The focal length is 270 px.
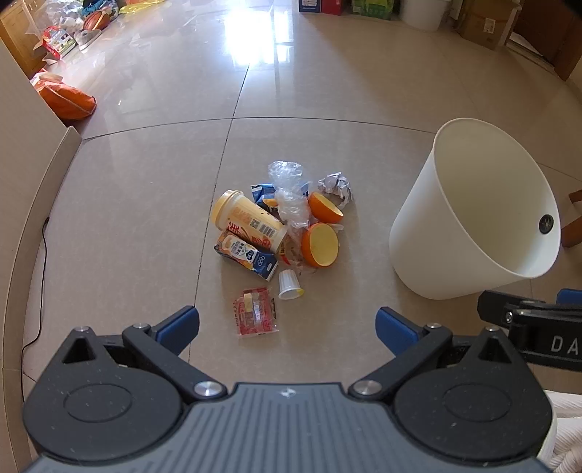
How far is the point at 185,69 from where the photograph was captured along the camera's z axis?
482 mm

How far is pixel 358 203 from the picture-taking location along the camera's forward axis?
1.188 ft

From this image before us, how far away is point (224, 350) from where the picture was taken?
1.013 feet

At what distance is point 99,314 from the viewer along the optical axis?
32.2cm

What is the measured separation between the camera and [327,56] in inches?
18.73

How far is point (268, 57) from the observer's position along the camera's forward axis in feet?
1.57

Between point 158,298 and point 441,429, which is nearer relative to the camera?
point 441,429

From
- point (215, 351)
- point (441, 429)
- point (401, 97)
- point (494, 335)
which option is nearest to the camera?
point (441, 429)

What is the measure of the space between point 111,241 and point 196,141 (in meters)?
0.21

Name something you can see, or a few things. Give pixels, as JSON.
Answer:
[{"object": "orange bag", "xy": [67, 99]}, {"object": "yellow cup", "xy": [247, 220]}, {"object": "small white cup", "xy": [288, 286]}, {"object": "black cable", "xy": [43, 274]}, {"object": "red wrapper", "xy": [254, 314]}, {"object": "paper ball", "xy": [336, 187]}]

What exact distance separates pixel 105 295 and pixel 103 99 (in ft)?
1.65

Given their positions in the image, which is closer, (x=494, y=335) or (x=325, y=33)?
(x=494, y=335)

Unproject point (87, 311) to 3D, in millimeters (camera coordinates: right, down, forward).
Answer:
(-315, 103, 324)

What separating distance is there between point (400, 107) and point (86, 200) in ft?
1.98

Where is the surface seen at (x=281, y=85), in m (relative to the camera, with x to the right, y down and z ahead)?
(-0.017, -0.300, 0.444)

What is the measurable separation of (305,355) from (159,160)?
0.37m

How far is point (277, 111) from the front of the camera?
1.379 feet

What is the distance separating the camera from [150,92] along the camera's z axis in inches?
18.28
